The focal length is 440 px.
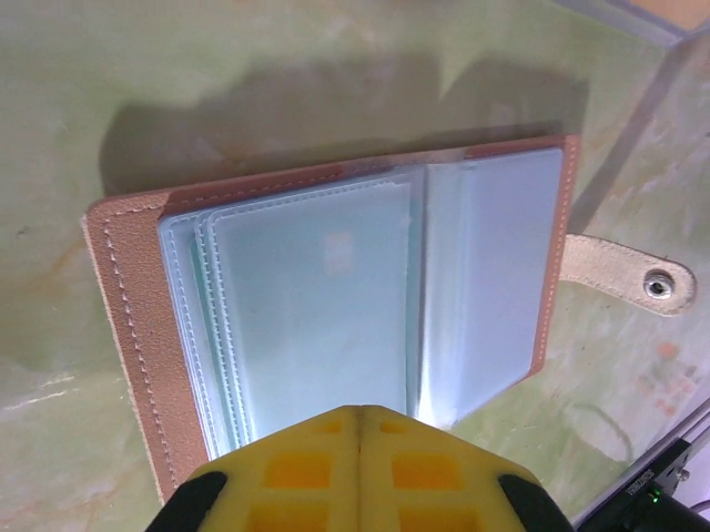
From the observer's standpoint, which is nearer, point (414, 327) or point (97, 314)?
point (97, 314)

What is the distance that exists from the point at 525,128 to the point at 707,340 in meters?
0.356

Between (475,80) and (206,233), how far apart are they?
9.3 centimetres

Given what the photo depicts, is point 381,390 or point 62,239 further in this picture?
point 381,390

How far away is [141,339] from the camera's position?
0.094 metres

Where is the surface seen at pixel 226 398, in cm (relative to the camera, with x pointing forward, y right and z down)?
(10.6, -3.1, 3.2)

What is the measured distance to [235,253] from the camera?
0.310ft

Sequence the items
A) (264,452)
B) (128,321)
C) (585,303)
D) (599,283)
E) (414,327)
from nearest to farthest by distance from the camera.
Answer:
(264,452) → (128,321) → (414,327) → (599,283) → (585,303)

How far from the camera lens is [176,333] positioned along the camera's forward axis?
0.097m

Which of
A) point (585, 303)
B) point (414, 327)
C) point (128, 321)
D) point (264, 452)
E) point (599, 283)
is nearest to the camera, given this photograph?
point (264, 452)

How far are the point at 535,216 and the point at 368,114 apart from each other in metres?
0.074

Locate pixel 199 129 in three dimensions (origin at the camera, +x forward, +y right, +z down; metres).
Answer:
(0.092, -0.033, -0.029)

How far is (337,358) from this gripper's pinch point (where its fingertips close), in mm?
26

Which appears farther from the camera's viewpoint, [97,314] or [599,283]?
[599,283]

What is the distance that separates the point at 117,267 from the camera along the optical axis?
0.088 metres

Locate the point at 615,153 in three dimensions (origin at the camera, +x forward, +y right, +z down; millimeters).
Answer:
(191, 115, -50)

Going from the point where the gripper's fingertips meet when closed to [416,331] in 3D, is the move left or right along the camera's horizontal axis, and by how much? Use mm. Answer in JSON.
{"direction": "right", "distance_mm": 18}

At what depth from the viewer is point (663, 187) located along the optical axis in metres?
0.230

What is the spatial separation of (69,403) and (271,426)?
47mm

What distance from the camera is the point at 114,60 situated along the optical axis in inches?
3.16

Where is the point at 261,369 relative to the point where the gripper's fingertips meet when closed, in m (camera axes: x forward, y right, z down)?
(0.012, -0.024, -0.004)

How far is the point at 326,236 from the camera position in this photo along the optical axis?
0.348 feet

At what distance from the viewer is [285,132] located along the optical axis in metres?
0.103

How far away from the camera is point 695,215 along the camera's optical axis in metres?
0.268

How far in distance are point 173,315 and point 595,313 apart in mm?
216

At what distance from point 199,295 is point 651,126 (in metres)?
0.216

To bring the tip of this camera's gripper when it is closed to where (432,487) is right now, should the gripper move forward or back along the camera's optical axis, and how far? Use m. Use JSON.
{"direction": "back", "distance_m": 0.024}
